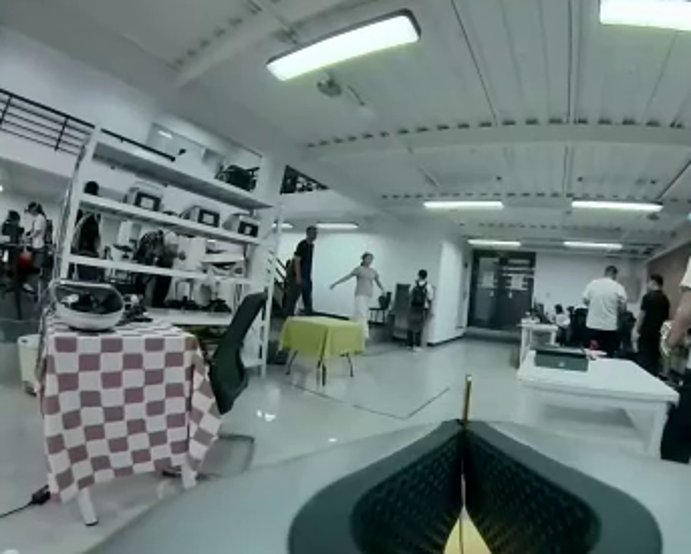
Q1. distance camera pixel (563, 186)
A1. 366.0 cm

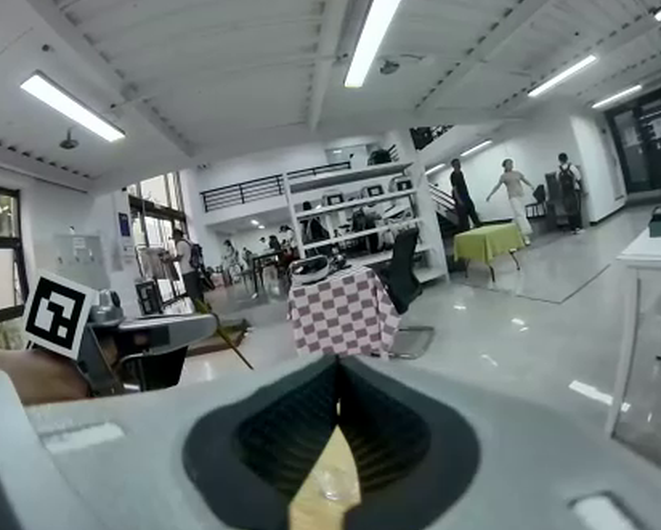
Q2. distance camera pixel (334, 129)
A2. 356.7 cm

